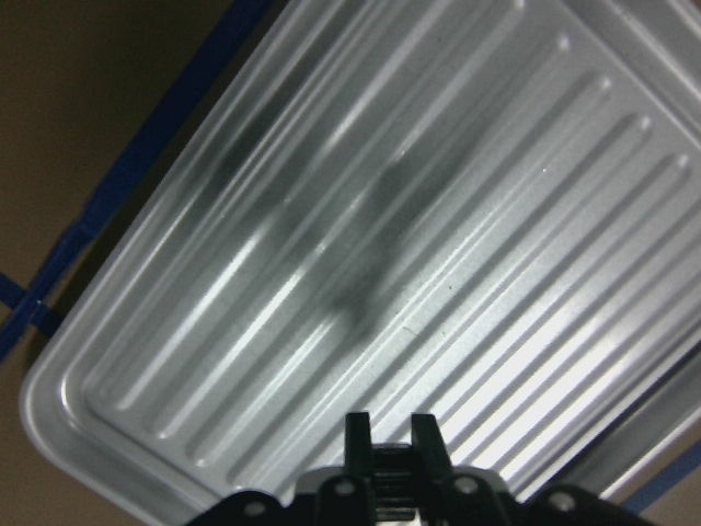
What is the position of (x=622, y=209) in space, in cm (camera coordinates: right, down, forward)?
(9.3, -1.7, 17.7)

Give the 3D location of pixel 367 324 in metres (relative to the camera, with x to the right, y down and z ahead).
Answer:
(0.004, 0.025, 0.191)

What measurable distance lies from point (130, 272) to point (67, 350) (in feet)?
0.13

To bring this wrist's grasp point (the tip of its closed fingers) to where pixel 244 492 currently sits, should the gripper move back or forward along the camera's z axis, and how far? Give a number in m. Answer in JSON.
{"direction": "back", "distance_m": 0.050}

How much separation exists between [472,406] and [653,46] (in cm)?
14.1

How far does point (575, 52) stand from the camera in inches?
6.43

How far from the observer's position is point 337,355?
19.5cm

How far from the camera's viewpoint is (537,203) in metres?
0.18

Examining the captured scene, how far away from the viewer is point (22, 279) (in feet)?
0.62

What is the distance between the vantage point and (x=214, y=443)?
206mm

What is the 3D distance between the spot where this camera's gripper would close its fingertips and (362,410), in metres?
0.04

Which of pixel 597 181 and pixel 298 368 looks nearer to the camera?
pixel 597 181

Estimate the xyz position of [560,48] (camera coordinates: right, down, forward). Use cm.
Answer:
(6.6, -6.8, 16.3)

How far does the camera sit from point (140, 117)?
6.79 inches

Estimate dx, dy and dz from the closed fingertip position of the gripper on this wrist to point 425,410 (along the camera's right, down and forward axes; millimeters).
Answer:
(16, 0, 41)

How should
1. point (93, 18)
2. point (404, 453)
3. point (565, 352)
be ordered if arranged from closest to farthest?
point (404, 453)
point (93, 18)
point (565, 352)

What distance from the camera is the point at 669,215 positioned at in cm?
17.8

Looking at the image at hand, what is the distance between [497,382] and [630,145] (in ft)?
0.32

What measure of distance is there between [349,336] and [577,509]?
0.10 meters

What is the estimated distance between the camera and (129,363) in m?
0.20

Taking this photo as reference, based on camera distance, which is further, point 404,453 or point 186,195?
point 186,195

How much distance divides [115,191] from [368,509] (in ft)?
0.45

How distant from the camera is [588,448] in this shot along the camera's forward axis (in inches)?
8.07

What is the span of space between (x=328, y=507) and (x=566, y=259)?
123 mm

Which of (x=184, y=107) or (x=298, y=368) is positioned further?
(x=298, y=368)

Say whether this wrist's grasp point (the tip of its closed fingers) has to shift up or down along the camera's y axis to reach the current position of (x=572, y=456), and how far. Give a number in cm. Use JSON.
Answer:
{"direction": "down", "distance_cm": 2.0}

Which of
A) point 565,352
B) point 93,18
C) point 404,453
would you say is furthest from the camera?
point 565,352
